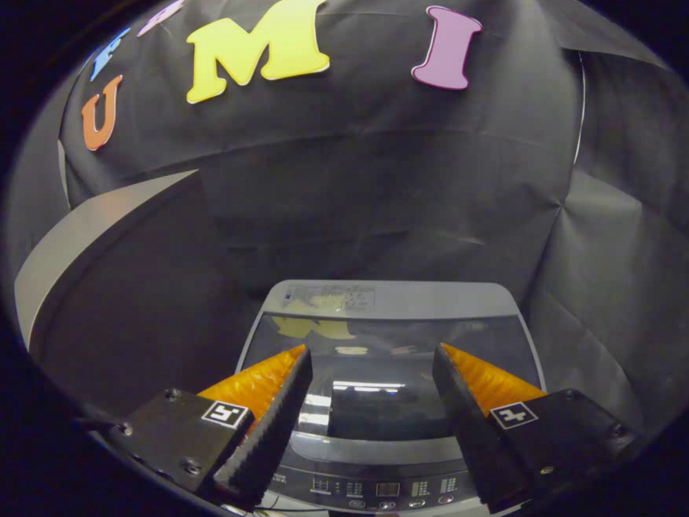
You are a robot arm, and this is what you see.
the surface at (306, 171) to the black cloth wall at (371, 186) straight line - 0.178 m.
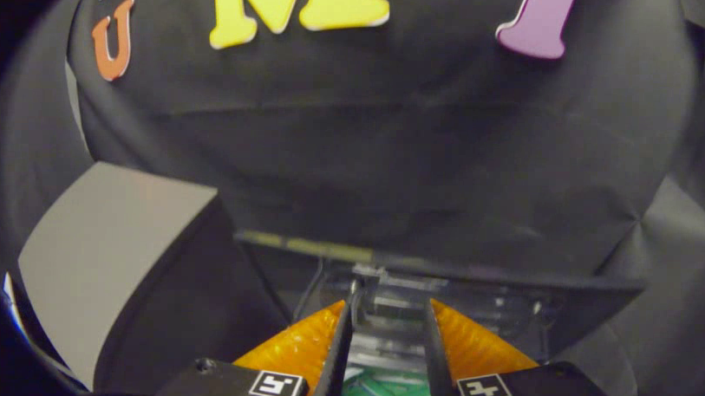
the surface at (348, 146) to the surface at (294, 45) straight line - 0.280 m.
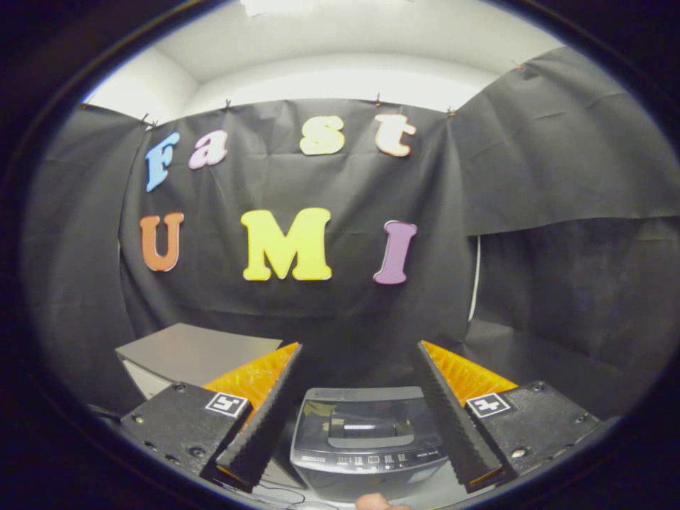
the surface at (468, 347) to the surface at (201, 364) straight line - 0.993 m.
